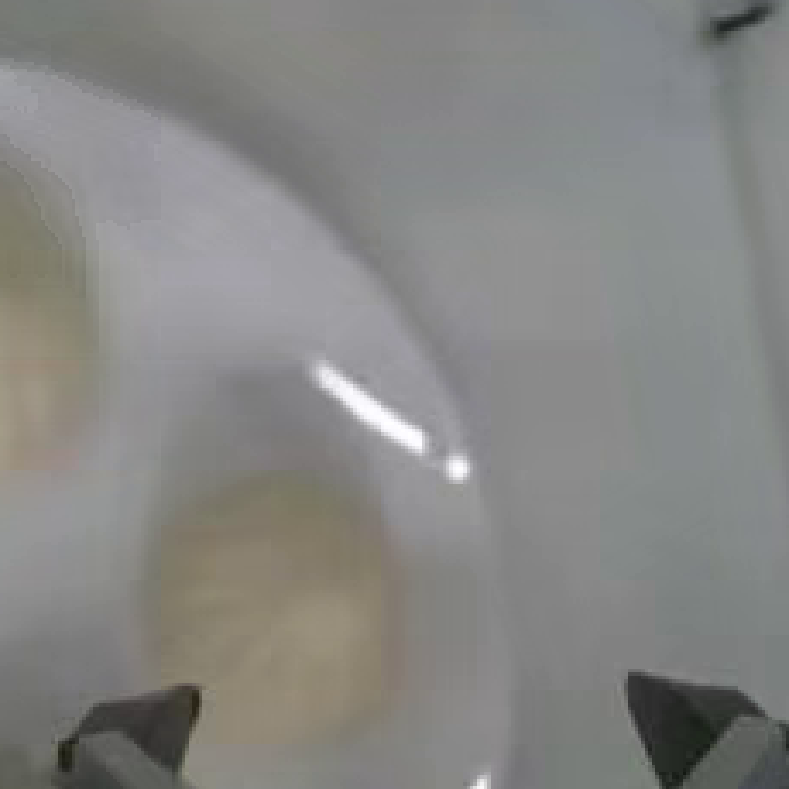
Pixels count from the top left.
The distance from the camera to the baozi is 35.8cm.
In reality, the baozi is 8.2cm wide.
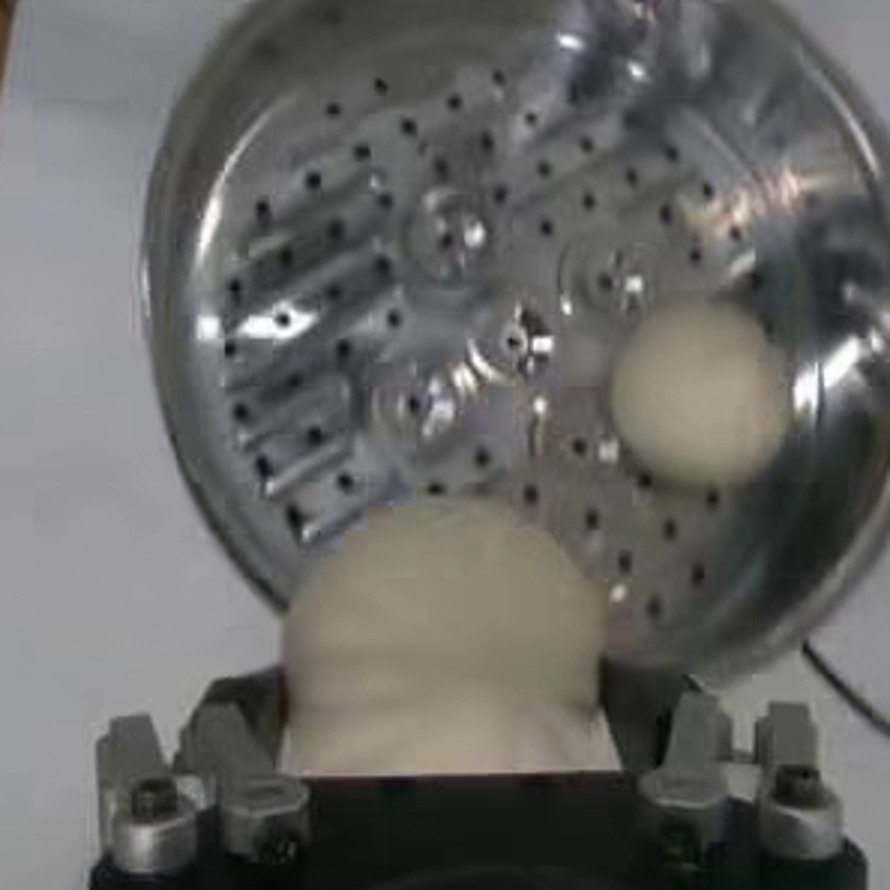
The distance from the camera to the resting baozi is 39.3cm.
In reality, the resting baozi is 6.8cm wide.
